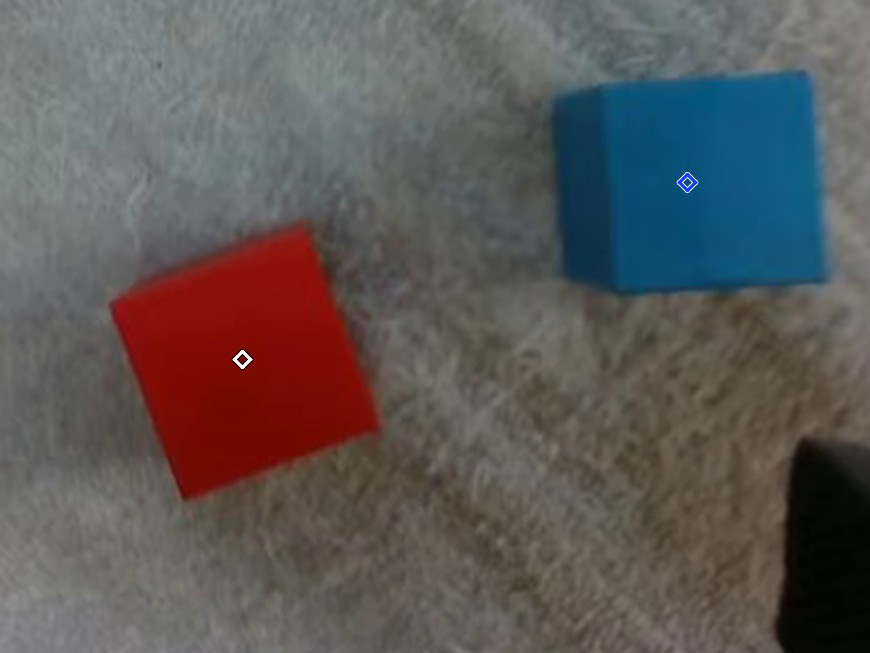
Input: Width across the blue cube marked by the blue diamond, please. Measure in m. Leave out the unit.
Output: 0.048
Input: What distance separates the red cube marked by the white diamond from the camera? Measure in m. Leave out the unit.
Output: 0.232
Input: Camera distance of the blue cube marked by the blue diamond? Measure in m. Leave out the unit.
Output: 0.229
